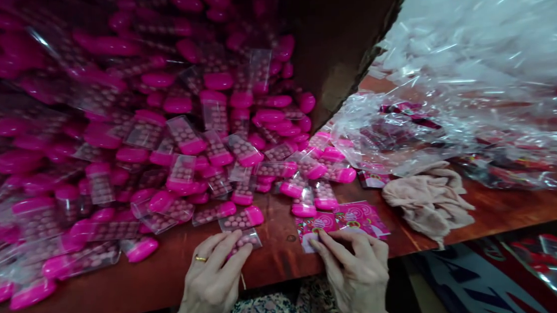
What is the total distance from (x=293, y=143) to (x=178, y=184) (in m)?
0.206

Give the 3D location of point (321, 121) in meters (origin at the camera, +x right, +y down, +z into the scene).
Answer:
(0.065, -0.072, 0.269)

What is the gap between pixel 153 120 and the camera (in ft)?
0.634

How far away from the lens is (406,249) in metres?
0.272

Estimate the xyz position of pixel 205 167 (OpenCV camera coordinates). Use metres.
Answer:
(-0.111, 0.022, 0.222)

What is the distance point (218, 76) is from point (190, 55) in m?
0.051

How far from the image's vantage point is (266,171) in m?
0.264

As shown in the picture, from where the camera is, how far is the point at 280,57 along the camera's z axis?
248mm

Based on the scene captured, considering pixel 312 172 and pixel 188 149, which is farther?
pixel 312 172

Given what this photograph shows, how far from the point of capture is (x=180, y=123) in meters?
0.204

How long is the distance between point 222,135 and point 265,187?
0.464ft

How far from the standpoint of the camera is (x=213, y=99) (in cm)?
22.5

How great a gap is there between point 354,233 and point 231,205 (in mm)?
187

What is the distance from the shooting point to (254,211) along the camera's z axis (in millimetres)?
247

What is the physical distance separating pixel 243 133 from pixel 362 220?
27.3cm

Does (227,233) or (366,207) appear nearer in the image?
(227,233)

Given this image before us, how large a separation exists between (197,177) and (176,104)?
147 mm

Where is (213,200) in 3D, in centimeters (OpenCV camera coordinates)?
(-11.6, 10.6, 26.0)

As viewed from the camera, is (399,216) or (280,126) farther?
(399,216)

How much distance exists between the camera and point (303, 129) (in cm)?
27.2

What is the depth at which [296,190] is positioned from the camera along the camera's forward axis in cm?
28.1
